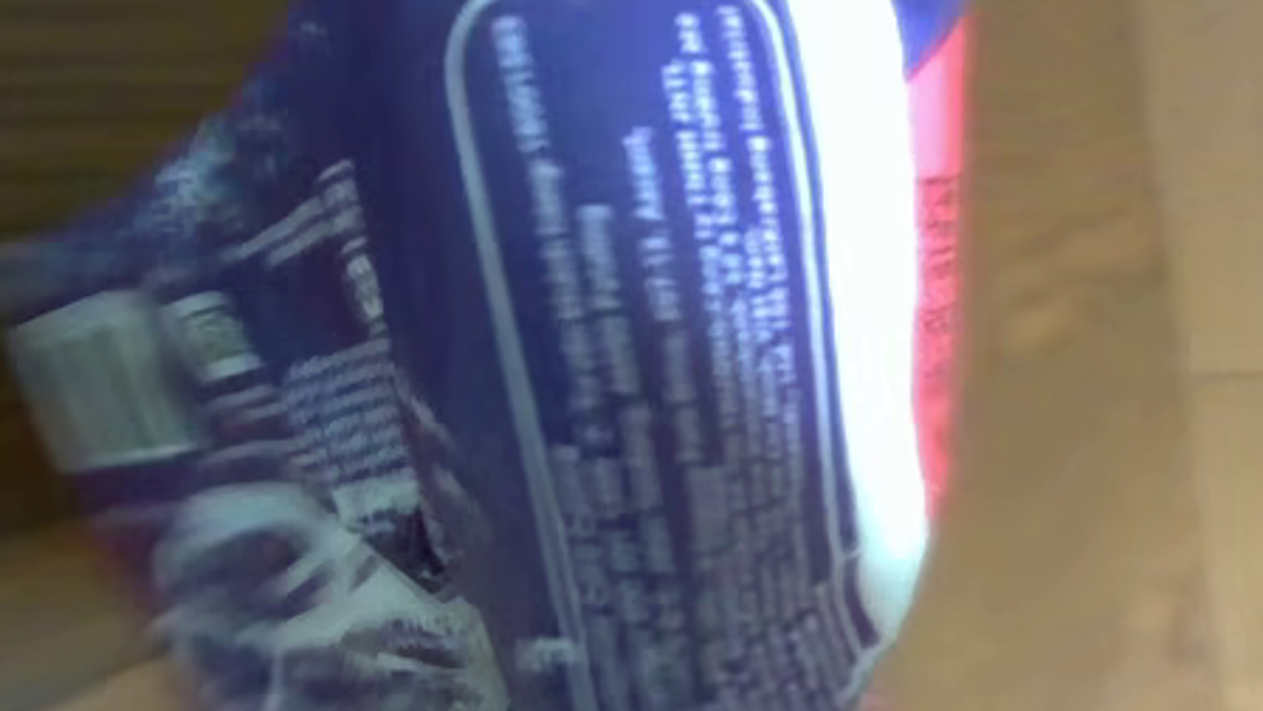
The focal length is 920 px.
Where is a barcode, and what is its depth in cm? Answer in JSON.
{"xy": [114, 416], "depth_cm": 14.3}
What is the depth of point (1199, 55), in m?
0.55
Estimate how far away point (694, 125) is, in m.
0.06
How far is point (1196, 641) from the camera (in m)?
0.56
